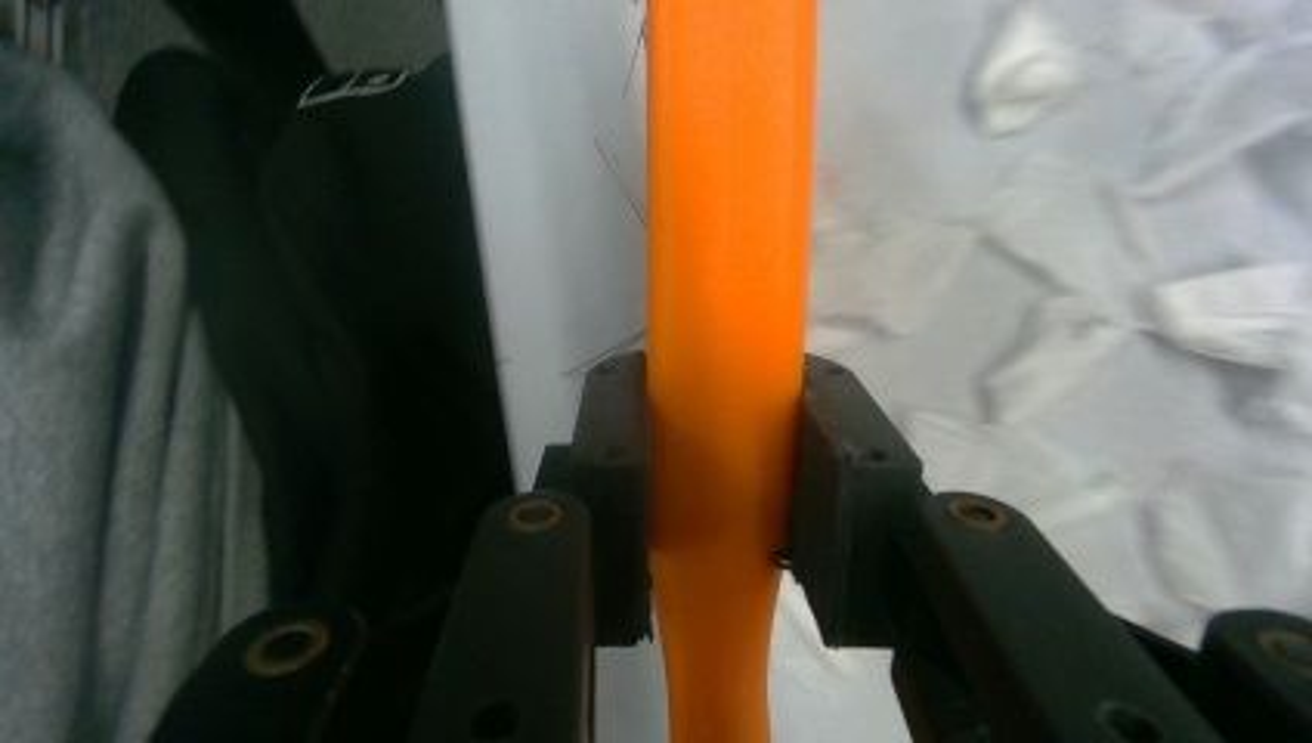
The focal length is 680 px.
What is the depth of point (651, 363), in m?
0.09
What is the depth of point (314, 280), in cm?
29.0
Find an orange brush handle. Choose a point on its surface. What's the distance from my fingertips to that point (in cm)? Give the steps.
Where the fingertips would meet: pixel (708, 410), depth ≈ 11.2 cm
Orange brush handle: pixel (731, 54), depth ≈ 8.2 cm
Ahead = object depth - fingertip depth = 8.2 - 11.2 = -3.0 cm
Right of the fingertips ≈ 0.1 cm
Down from the fingertips ≈ -4.5 cm
Total distance = √(ahead² + right² + down²) = √((-3.0)² + 0.1² + (-4.5)²) = 5.4 cm
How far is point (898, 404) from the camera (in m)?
0.18
